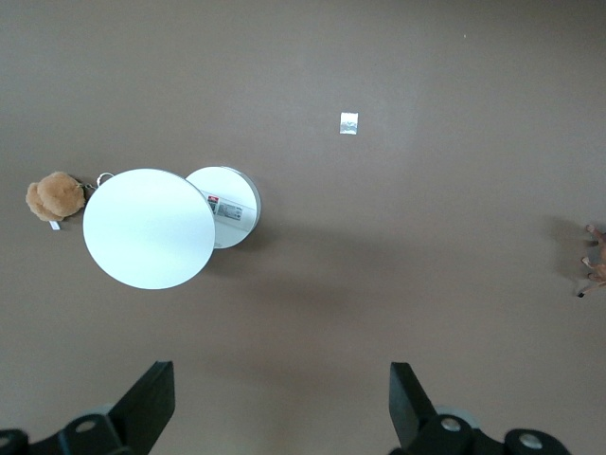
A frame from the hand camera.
Operator: What's the distance from the claw tips to the small white paper square at (347, 118)?
Robot: 42.8 cm
Operator: left/right + up/down from the gripper's centerline to the white round stand at (230, 193)
Robot: left by 9.6 cm, up by 8.4 cm
Operator: how far ahead of the gripper tips is the white round stand at (230, 193) along its axis
Robot: 36.1 cm
